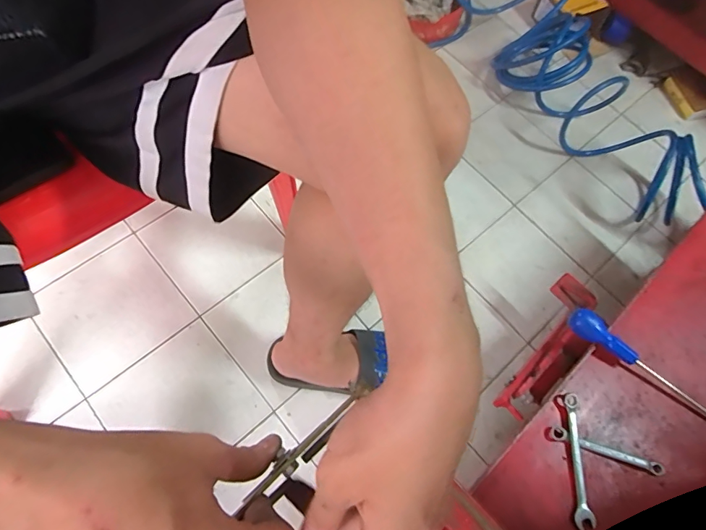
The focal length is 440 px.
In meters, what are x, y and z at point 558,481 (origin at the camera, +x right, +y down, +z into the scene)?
(0.238, 0.251, 0.503)

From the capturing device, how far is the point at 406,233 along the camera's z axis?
0.650ft

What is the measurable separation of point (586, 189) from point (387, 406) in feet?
2.832

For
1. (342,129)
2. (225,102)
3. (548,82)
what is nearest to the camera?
(342,129)

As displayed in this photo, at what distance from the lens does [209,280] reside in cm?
75.9

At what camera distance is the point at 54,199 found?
1.226ft

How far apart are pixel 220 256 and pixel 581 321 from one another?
1.895 feet

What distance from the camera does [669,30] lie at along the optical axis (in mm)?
966

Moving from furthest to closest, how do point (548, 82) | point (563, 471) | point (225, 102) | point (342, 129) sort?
point (548, 82)
point (563, 471)
point (225, 102)
point (342, 129)

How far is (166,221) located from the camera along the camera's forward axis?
79.4 cm

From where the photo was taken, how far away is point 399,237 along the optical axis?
0.199m

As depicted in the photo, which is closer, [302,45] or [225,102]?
[302,45]

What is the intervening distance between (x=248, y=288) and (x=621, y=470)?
0.587 m

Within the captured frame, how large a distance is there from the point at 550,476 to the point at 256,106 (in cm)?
50.7

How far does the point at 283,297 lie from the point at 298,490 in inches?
19.47

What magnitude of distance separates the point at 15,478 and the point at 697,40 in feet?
4.334

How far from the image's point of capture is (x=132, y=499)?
19.3cm

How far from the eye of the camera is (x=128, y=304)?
0.733m

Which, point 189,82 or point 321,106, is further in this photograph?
point 189,82

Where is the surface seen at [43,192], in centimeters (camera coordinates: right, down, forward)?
(-25.7, -6.0, 37.0)

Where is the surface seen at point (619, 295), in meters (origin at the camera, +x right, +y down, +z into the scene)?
(0.482, 0.056, 0.785)

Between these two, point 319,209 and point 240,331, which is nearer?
point 319,209

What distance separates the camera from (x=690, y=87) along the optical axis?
38.75 inches
